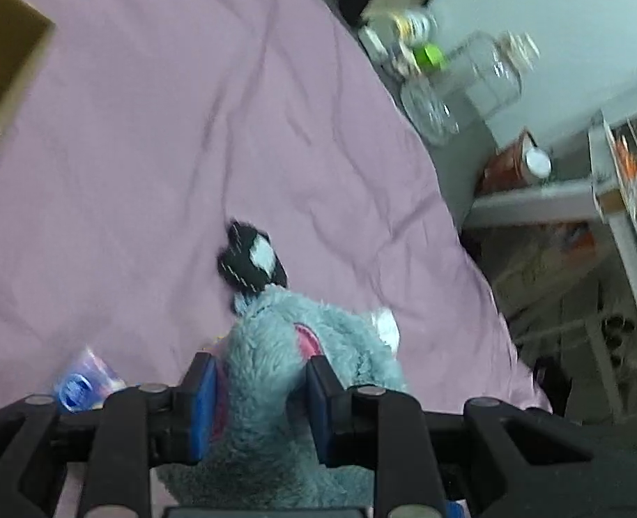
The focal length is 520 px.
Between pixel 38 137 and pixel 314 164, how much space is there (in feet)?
0.856

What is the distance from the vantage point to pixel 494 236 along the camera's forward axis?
3.679ft

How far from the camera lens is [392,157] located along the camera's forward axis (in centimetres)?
58.8

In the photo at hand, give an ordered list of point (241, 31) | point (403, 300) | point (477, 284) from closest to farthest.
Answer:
point (241, 31)
point (403, 300)
point (477, 284)

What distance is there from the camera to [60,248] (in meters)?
0.282

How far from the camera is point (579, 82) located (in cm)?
92.8

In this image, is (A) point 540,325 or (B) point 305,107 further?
(A) point 540,325

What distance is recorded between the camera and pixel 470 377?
56.0cm

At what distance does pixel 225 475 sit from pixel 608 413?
3.719 ft

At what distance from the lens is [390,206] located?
56.0 cm

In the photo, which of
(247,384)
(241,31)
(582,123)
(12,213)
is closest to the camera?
(247,384)

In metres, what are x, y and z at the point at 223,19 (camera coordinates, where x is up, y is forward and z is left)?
(0.226, 0.448, 0.086)

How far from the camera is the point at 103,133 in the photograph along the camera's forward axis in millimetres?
328

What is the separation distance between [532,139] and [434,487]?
39.26 inches

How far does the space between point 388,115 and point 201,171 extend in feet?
1.016

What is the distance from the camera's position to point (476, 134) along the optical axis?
971 millimetres

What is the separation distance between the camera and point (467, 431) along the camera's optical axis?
9.4 centimetres

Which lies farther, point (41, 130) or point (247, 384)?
point (41, 130)

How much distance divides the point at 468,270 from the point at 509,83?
0.953 feet

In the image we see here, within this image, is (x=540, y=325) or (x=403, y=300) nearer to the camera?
(x=403, y=300)

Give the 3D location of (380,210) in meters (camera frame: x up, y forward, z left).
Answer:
(0.051, 0.545, -0.065)

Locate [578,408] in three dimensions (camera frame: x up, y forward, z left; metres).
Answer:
(-0.362, 1.116, -0.639)

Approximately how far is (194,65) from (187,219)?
0.147 metres
